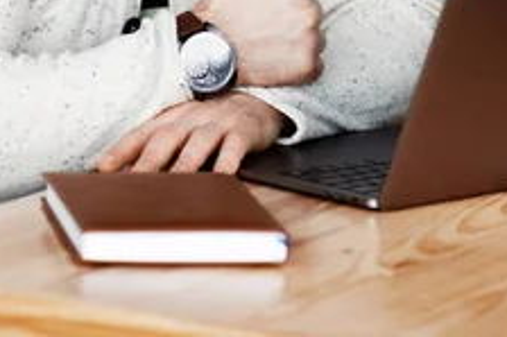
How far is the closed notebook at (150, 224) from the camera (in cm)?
209.8
